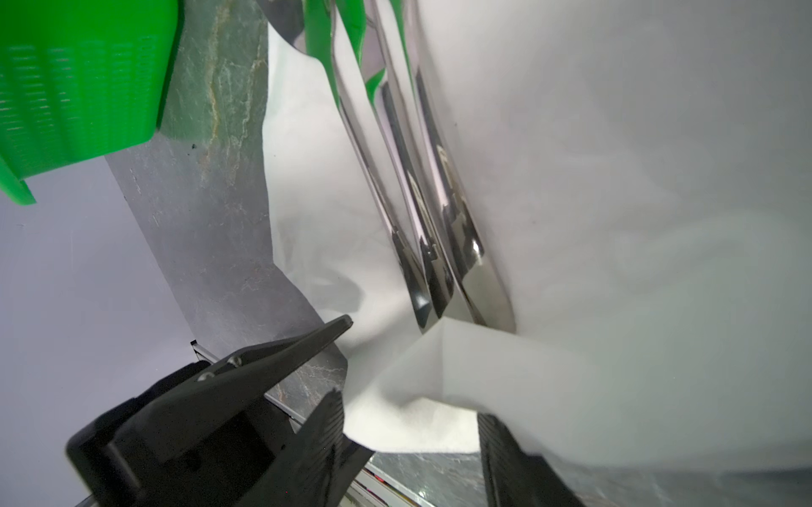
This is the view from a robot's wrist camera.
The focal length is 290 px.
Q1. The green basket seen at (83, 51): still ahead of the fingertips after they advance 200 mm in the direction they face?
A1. nope

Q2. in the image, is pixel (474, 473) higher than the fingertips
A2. nope

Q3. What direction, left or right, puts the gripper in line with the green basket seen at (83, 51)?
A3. left

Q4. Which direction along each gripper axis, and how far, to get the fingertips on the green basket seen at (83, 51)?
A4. left: 167 mm / up: 105 mm / forward: 113 mm

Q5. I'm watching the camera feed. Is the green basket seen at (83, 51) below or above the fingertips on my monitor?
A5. above

